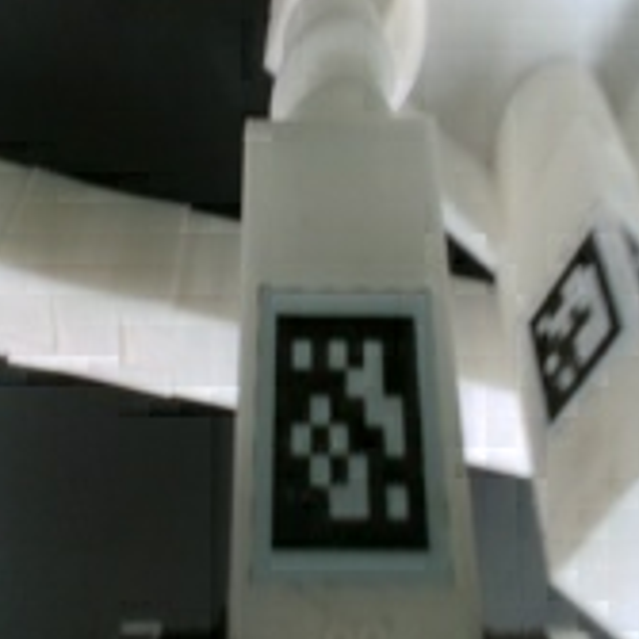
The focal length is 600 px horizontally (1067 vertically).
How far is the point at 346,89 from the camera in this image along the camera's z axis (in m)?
0.097

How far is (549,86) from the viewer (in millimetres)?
172

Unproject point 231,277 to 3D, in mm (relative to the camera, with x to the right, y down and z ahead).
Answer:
(-28, -7, 188)

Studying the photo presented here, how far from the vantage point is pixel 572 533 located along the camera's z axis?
0.390ft

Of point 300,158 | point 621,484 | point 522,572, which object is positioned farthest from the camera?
point 522,572

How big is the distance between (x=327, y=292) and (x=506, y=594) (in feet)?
0.715

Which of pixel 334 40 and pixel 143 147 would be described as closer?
pixel 334 40

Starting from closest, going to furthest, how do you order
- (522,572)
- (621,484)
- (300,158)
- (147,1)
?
(300,158), (621,484), (147,1), (522,572)

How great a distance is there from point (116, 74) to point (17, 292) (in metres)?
0.046

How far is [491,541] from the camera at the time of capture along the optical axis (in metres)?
0.256

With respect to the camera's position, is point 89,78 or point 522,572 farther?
point 522,572

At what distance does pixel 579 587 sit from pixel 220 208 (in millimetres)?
126

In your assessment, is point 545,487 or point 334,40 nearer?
point 334,40

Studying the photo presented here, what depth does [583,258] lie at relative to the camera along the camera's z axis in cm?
13.8

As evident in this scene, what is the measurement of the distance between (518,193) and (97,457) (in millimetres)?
171

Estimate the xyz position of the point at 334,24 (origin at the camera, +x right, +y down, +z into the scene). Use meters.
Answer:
(0.003, -0.028, 0.103)

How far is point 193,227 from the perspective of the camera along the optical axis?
195 mm

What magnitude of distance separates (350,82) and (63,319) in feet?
0.381

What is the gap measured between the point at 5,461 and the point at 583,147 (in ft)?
0.728

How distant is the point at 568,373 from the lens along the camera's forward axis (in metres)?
0.132

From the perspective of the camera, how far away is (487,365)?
19.0cm

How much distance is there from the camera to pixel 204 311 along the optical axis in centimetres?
18.0

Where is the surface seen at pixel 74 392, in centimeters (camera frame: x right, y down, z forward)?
(-9.4, 1.6, 23.0)
